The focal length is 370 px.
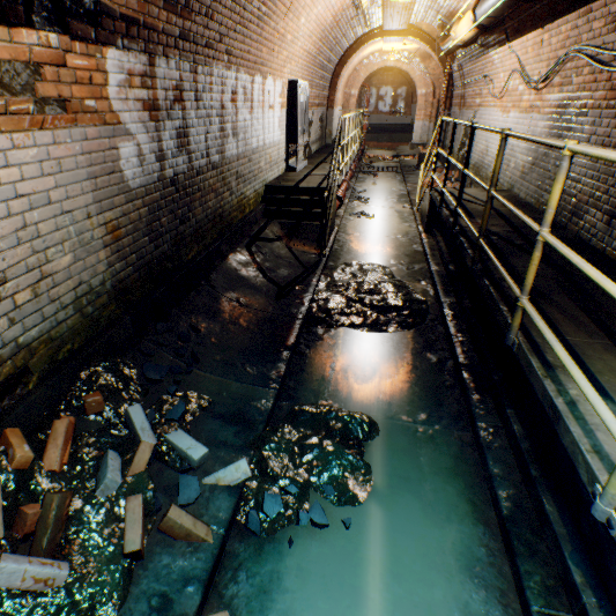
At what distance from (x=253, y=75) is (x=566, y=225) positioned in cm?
504

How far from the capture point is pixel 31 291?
235 centimetres

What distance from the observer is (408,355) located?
408cm

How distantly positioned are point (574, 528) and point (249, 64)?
20.8ft

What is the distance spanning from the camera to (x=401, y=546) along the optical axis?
7.85 feet

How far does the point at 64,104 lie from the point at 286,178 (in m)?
5.82

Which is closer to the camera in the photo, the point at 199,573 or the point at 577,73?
the point at 199,573

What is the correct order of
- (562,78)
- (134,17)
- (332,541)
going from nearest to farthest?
(332,541)
(134,17)
(562,78)

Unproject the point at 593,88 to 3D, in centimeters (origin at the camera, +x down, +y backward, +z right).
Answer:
(-260, -439, 336)

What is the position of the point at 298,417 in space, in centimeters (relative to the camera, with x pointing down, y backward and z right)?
(92, -319, -9)

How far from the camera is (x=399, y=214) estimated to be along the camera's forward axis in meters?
9.11

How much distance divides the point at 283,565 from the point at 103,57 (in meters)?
3.69

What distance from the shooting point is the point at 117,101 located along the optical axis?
2.83 metres

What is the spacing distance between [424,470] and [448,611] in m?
0.85

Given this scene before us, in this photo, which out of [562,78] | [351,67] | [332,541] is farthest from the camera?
[351,67]

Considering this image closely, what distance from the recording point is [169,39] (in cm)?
333

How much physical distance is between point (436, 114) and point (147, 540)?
21605 mm

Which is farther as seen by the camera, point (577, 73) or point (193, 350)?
point (577, 73)

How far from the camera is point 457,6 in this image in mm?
8296

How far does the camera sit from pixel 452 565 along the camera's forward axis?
7.59 ft

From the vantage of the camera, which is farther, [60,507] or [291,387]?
[291,387]

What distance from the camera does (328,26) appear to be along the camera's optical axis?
8706mm

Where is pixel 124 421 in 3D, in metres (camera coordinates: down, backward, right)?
(0.83, -2.73, -1.37)
